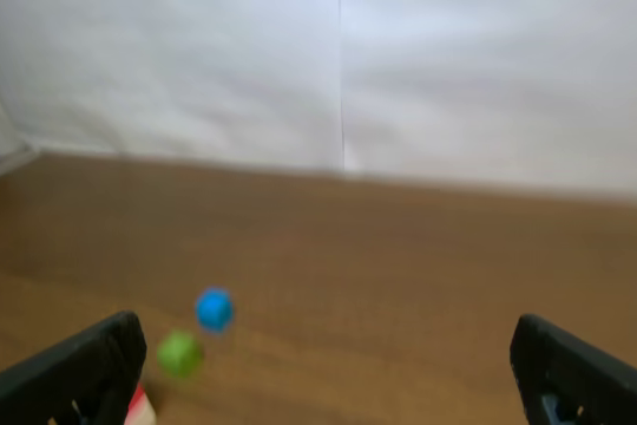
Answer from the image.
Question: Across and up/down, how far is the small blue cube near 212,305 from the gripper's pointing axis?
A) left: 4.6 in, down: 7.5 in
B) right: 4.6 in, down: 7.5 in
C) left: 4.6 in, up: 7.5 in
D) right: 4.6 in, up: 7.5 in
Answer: A)

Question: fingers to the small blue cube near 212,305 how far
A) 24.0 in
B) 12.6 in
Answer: B)

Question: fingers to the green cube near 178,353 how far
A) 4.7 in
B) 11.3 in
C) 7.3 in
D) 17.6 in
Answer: B)

